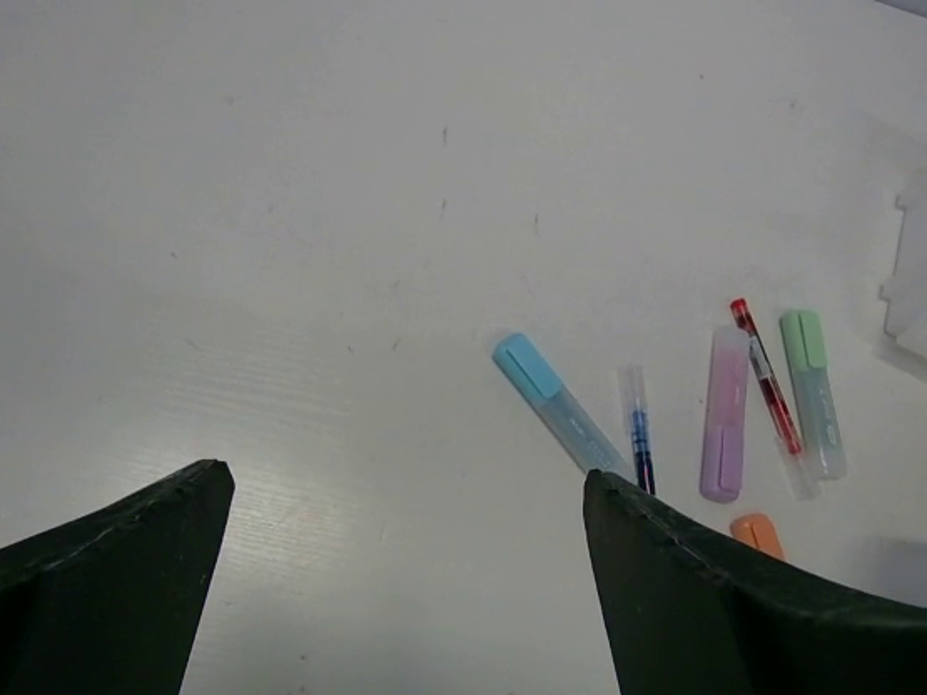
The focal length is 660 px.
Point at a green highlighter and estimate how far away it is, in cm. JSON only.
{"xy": [802, 333], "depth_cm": 44.4}
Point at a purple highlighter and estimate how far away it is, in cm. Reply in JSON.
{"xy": [724, 426], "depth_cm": 41.4}
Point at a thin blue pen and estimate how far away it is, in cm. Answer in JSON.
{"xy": [632, 376], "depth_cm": 42.2}
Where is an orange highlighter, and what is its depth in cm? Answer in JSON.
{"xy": [754, 530], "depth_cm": 39.7}
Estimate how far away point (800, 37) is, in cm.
54.1
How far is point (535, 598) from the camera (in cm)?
37.2
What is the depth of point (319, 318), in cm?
38.9
